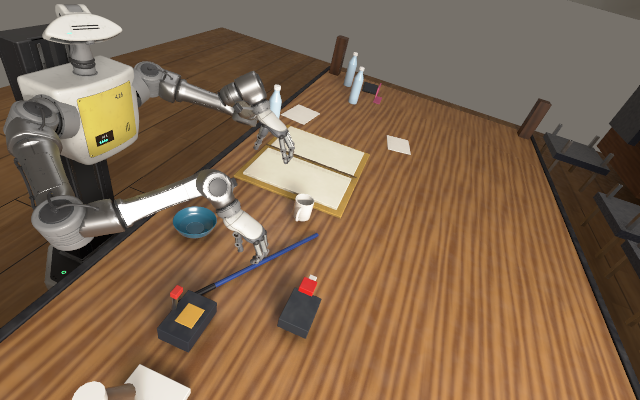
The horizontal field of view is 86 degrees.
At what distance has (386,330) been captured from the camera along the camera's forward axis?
3.503ft

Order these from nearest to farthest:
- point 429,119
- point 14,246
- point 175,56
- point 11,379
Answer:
point 11,379
point 14,246
point 429,119
point 175,56

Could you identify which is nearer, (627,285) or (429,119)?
(429,119)

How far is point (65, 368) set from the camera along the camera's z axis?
2.641 feet

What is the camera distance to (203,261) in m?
1.12

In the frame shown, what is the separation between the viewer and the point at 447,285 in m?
1.27

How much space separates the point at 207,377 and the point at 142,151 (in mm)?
2331

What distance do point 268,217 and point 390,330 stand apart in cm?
60.7

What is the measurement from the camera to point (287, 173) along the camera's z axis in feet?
5.12

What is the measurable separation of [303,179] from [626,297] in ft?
9.02

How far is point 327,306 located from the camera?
108.9 cm

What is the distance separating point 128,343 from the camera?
877 mm

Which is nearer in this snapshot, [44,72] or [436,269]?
[44,72]

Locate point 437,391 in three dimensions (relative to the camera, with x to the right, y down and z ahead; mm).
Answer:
(326, 531, 952)

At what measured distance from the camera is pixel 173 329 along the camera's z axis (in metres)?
0.86

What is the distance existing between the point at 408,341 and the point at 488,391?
250 mm

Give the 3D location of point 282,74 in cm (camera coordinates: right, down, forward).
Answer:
(-51.0, -170.8, 467.8)

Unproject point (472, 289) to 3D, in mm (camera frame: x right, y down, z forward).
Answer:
(568, 334, 1281)

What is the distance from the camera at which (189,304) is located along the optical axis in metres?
0.92

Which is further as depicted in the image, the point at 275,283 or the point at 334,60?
the point at 334,60

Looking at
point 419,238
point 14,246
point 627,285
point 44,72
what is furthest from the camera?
point 627,285

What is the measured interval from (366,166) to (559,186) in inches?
124.50

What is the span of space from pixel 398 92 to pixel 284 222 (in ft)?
6.34
